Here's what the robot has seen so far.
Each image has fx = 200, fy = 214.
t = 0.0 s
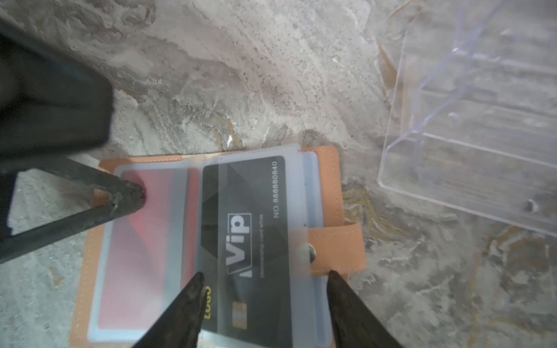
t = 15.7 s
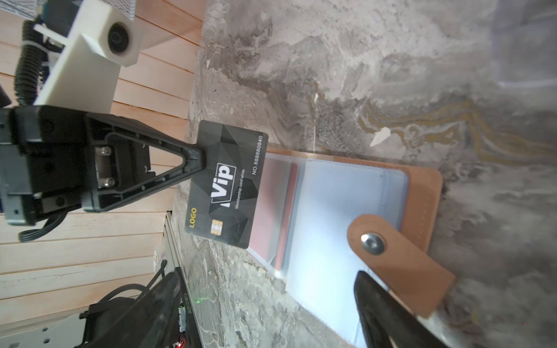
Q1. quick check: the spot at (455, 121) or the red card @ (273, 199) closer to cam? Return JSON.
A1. {"result": "spot at (455, 121)"}

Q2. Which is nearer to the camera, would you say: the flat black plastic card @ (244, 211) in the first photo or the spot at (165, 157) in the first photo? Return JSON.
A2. {"result": "flat black plastic card @ (244, 211) in the first photo"}

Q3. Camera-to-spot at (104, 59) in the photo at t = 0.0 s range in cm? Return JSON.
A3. {"result_cm": 14.3}

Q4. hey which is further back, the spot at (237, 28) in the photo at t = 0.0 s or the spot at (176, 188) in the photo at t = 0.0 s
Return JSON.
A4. {"result": "spot at (237, 28) in the photo at t = 0.0 s"}

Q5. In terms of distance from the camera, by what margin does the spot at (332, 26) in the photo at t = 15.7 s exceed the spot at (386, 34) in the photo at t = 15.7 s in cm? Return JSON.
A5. {"result_cm": 3.2}

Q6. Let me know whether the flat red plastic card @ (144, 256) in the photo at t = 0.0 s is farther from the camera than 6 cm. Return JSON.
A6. {"result": true}

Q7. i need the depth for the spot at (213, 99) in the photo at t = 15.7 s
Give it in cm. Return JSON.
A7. {"result_cm": 34.9}

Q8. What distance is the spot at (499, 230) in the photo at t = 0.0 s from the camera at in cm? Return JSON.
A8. {"result_cm": 12.0}

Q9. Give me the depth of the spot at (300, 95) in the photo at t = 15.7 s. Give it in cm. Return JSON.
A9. {"result_cm": 17.5}

